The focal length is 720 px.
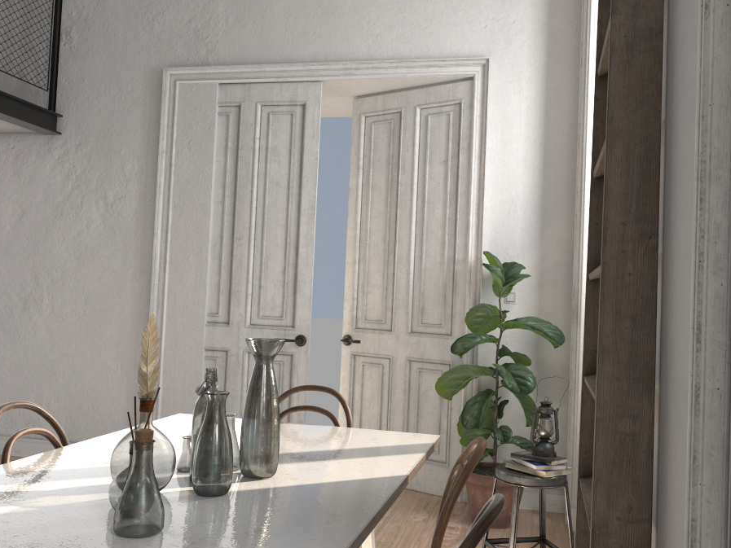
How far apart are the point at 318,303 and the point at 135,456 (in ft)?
151

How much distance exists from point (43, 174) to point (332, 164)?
134 feet

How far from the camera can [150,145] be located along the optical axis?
17.7ft

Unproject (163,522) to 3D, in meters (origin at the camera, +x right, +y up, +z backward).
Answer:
(-0.42, -0.52, -1.53)

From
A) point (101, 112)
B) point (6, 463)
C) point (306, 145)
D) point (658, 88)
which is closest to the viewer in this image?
point (658, 88)

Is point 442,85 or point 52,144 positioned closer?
point 442,85

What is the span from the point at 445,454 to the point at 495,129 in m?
2.19

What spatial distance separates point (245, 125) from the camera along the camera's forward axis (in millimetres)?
5225

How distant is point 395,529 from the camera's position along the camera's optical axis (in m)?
4.08

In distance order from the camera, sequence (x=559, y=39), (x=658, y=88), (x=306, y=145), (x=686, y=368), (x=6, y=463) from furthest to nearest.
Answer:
(x=306, y=145), (x=559, y=39), (x=6, y=463), (x=658, y=88), (x=686, y=368)

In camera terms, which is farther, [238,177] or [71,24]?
[71,24]

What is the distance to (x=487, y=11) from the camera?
482 cm

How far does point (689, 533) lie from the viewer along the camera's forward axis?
2.63 ft

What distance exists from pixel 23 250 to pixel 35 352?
79cm

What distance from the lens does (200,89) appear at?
209 inches

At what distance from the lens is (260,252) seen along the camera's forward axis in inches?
204

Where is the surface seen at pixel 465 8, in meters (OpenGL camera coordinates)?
(0.68, 1.79, -4.86)

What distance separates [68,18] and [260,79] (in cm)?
169

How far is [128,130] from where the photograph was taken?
5.43 meters

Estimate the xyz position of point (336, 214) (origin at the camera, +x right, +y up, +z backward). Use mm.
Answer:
(-1900, 3869, -47022)

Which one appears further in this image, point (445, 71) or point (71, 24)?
point (71, 24)

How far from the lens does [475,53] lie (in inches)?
190

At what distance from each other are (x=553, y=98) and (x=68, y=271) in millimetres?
3730
